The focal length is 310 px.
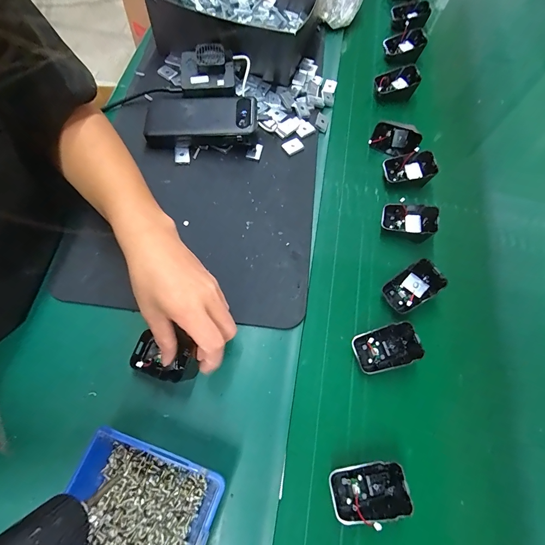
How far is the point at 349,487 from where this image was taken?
300mm

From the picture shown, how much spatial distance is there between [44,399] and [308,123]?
0.48 m

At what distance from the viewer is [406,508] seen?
10.83 inches

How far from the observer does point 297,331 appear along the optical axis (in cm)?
35.9

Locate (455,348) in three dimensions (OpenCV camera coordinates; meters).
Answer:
(0.231, 0.096, 0.388)

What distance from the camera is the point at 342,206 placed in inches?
17.53

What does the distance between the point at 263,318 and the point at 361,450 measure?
0.567 feet

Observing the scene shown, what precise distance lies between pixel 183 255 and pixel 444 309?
33.7 cm

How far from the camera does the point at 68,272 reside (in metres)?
0.36

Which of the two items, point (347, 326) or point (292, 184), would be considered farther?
point (292, 184)

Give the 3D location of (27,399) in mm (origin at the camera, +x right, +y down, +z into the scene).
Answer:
(-244, 126, 308)

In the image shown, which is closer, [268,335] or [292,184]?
[268,335]

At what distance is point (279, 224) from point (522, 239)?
34.3cm

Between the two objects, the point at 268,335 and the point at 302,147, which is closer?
the point at 268,335

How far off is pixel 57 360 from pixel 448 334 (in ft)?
1.51

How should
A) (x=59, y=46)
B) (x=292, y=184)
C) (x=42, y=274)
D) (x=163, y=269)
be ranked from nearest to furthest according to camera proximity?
(x=163, y=269)
(x=59, y=46)
(x=42, y=274)
(x=292, y=184)

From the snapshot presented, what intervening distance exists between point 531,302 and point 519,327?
0.04 meters

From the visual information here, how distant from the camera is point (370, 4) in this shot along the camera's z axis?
2.263 feet

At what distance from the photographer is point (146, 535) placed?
26.6 cm

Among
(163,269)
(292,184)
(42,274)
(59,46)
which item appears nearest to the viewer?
(163,269)

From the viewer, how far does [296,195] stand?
1.417 feet

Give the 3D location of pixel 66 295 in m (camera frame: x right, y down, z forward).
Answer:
(-0.235, 0.027, 0.353)

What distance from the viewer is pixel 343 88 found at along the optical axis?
56.6 centimetres
